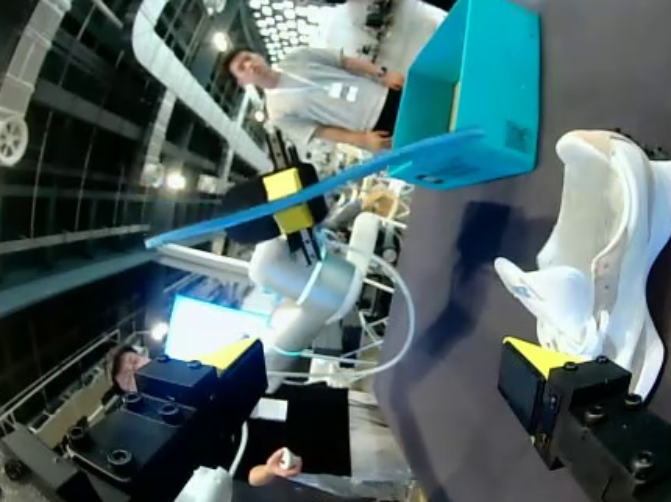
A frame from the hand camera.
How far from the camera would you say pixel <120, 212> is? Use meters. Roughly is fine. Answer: 5.3 m
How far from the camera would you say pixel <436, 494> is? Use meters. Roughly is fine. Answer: 0.5 m
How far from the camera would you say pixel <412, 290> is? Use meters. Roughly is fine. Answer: 0.8 m
